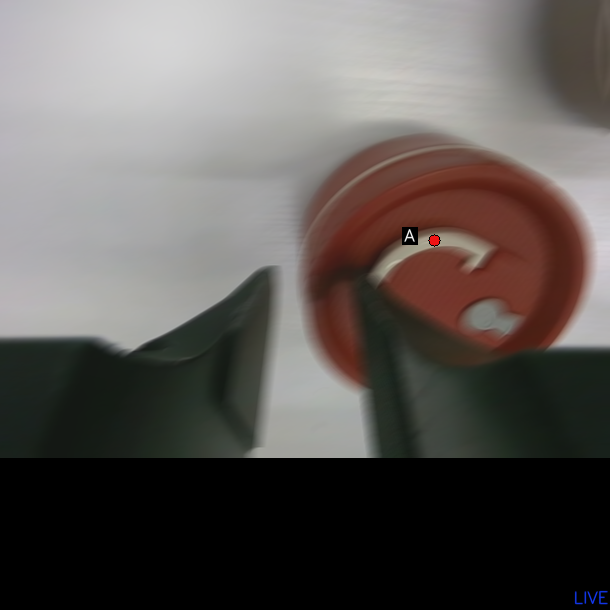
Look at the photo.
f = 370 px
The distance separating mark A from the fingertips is two inches.
